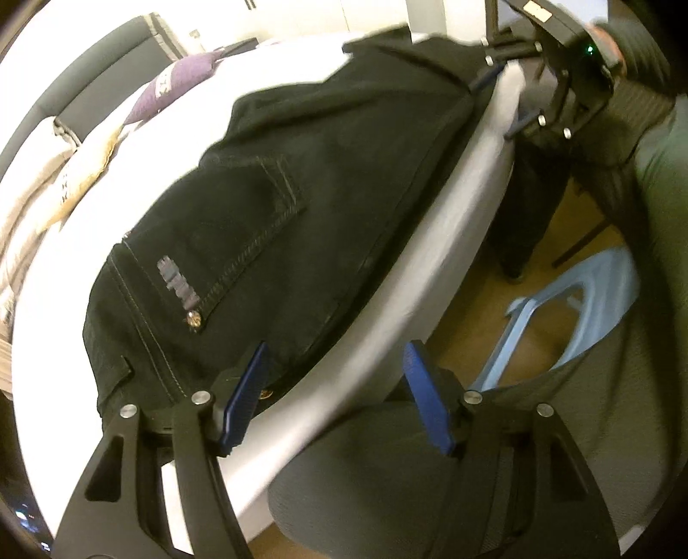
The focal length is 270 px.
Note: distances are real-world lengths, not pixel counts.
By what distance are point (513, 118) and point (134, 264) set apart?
1.455 ft

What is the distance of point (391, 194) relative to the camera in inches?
8.33

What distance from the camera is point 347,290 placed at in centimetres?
19.0

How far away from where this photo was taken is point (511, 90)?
21.8 cm

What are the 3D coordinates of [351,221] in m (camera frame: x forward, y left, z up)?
(0.203, -0.009, 0.046)

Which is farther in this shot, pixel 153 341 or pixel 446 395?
pixel 153 341

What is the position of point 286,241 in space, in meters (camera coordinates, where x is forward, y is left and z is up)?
(0.193, 0.040, 0.029)

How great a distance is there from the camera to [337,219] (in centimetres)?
20.2

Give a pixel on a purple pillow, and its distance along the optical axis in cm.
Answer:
[172,86], 66.0 cm

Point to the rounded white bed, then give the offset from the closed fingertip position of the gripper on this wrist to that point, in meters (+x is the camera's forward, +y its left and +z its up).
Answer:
[434,258], offset (0.105, -0.088, 0.055)

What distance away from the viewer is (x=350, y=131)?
227 mm

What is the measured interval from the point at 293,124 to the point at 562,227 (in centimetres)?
99.9

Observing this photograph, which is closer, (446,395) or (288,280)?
(446,395)

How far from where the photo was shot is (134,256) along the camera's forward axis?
6.59 inches

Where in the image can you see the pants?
(275, 224)

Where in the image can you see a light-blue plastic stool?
(572, 301)

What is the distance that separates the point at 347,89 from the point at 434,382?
0.29 meters

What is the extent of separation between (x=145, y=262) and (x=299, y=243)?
4.94 inches

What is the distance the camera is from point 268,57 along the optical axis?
24.43 inches

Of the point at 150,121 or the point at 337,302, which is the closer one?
the point at 337,302

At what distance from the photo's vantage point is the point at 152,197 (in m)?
0.38
